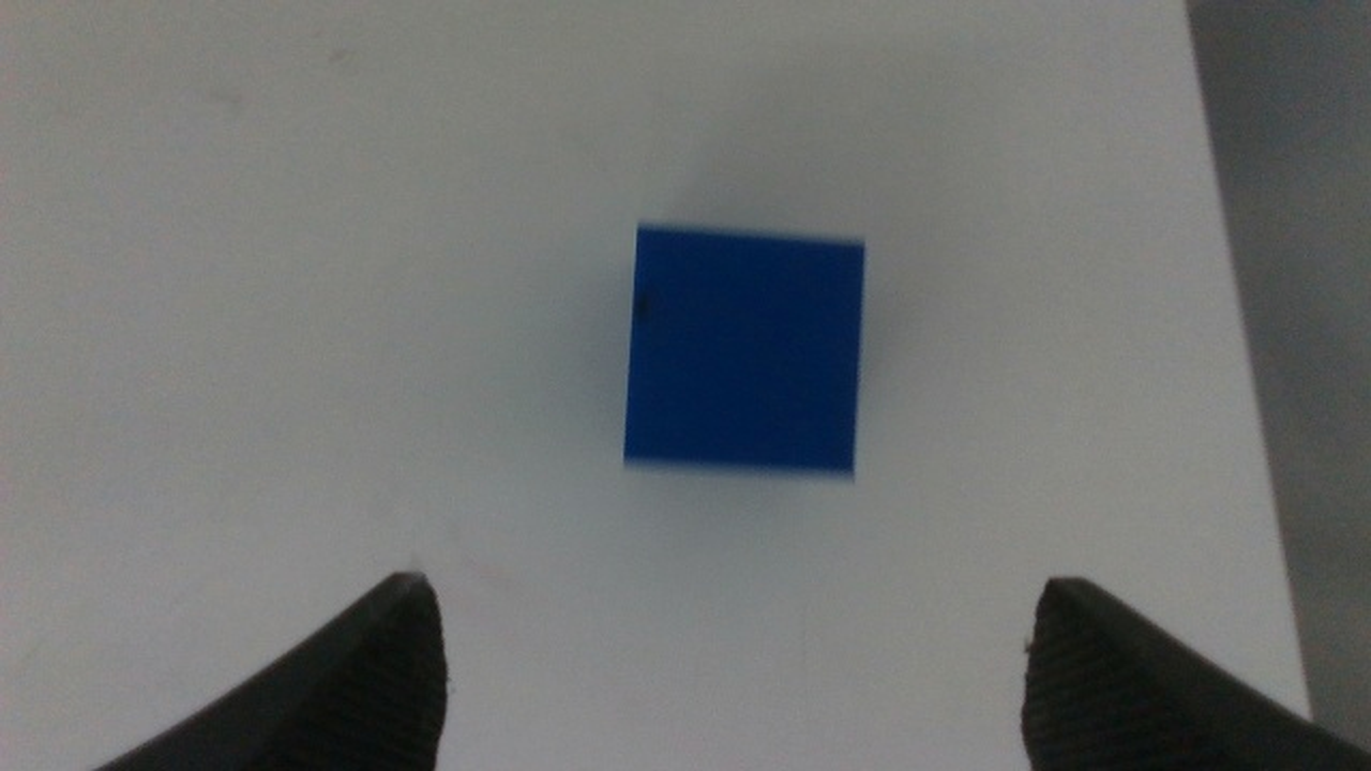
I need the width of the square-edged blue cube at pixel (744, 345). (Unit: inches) roughly 1.9 in
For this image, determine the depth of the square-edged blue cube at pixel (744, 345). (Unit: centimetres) 20.6 cm, roughly.
